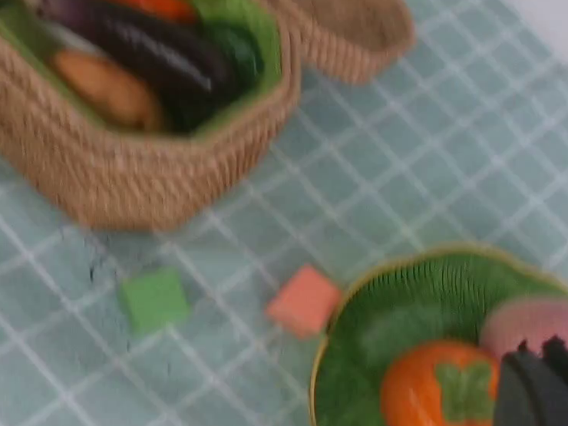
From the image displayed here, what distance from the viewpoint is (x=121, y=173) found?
0.376 metres

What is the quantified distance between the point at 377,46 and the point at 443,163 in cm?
11.1

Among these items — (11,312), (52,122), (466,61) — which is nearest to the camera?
(52,122)

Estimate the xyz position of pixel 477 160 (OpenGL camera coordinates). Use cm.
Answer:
(16.2, 4.4, -58.8)

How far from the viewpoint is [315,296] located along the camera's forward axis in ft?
1.511

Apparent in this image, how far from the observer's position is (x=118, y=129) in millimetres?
408

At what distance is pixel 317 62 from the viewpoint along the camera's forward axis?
49.3 cm

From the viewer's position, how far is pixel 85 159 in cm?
36.9

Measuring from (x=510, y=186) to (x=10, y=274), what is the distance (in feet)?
1.302

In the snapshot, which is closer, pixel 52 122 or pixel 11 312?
pixel 52 122

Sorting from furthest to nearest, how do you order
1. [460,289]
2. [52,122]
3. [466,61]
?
[466,61], [460,289], [52,122]

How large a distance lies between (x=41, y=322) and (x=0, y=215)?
0.253 feet

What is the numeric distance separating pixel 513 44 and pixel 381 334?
0.318 meters

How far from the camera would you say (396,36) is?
541 millimetres

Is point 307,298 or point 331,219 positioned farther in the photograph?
point 331,219

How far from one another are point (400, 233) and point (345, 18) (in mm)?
173

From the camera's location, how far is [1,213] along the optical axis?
45.2 centimetres

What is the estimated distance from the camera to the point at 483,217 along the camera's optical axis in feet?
1.860

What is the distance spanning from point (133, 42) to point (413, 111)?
0.860 feet

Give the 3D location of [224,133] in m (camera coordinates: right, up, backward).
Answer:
(-0.033, 0.044, -0.384)

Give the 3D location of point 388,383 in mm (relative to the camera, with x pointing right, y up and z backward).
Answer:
(67, -109, -443)

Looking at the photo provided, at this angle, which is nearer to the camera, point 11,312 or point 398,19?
point 11,312

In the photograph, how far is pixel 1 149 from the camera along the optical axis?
1.479ft
